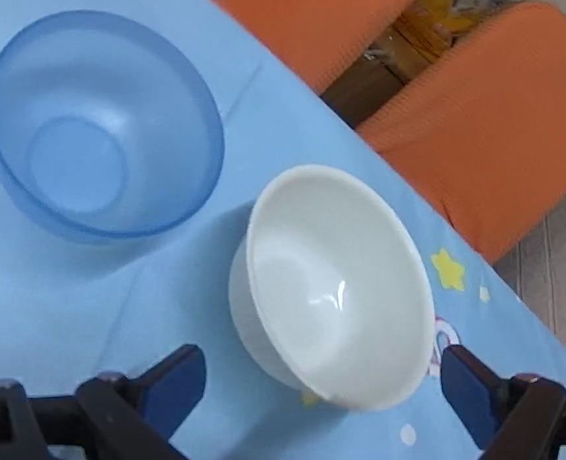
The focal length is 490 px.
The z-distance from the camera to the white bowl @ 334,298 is 26.3 centimeters.
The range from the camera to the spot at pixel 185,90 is 21.0 centimeters.
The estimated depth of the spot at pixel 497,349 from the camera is 36.2 centimeters.
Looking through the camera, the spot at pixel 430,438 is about 27.5 centimeters away.
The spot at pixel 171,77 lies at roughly 20.9 centimeters from the camera.
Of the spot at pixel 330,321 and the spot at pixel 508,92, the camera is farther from the spot at pixel 508,92.
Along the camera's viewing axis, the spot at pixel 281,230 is 24.2 centimeters out.
